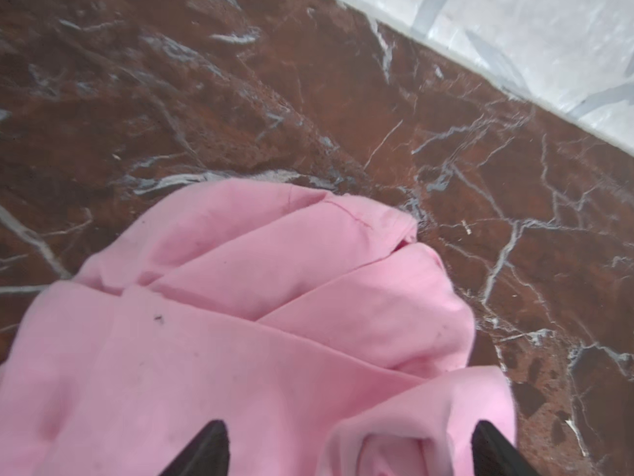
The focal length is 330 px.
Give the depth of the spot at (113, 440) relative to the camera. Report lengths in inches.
5.0in
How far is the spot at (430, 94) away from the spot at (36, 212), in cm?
28.9cm
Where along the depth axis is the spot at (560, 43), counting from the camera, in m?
0.303m
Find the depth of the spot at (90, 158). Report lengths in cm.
21.1cm
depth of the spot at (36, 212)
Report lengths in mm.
196mm
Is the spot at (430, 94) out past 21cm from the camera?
yes
